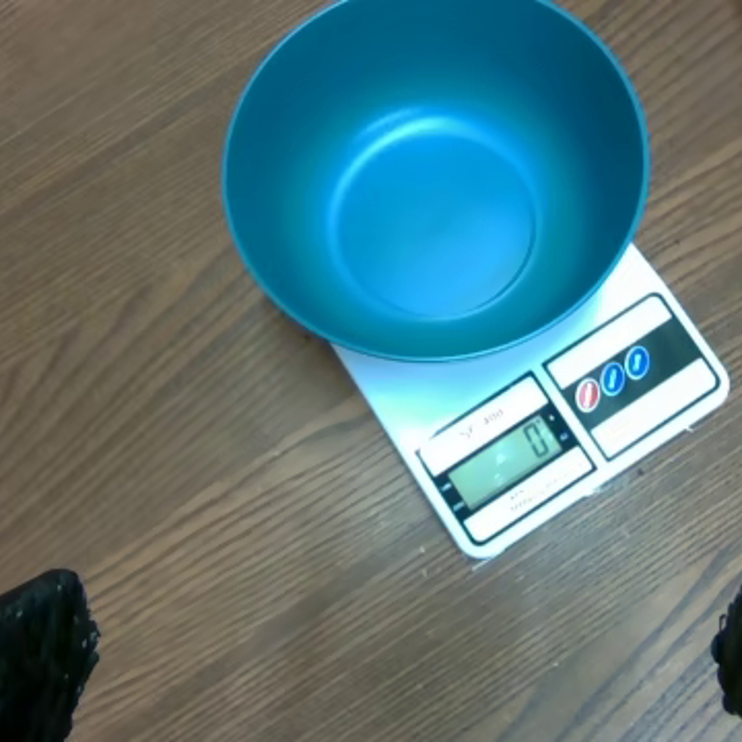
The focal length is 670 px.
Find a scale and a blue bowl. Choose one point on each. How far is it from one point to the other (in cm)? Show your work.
Scale: at (520, 423), depth ≈ 31.7 cm
Blue bowl: at (437, 153), depth ≈ 33.4 cm
Difference in the image plane ≈ 13.9 cm
Depth difference = 33.4 − 31.7 = 1.7 cm
Straight-line distance = √(difference in the image plane² + depth difference²) = √(13.9² + 1.7²) = 14.0 cm
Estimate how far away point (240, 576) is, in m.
0.328
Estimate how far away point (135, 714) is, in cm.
31.6
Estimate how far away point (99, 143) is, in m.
0.396
